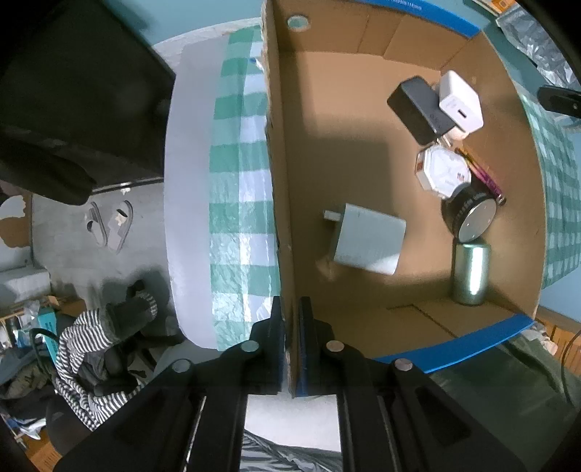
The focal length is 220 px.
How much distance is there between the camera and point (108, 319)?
0.529 m

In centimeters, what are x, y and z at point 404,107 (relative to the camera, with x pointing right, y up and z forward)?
(11.5, 13.6, 16.8)

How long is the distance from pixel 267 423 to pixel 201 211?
55.5 cm

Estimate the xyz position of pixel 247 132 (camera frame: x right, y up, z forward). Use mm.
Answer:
(-41, 110, 196)

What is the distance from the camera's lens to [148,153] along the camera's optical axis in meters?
0.609

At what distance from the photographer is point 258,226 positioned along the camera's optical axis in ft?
0.671

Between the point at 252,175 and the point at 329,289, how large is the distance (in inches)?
5.10

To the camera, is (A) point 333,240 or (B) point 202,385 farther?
(A) point 333,240

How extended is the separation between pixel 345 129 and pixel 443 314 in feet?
0.660

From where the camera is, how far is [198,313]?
21.7cm

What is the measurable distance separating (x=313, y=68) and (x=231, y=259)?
0.224 m

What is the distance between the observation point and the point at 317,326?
0.099 metres

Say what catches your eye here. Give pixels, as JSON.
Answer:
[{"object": "cardboard box", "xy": [283, 182]}]

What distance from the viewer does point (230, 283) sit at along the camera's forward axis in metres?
0.212

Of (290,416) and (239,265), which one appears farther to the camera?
(290,416)

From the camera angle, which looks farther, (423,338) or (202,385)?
(423,338)

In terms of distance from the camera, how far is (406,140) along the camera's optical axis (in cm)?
19.1

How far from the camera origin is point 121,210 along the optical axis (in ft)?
2.959
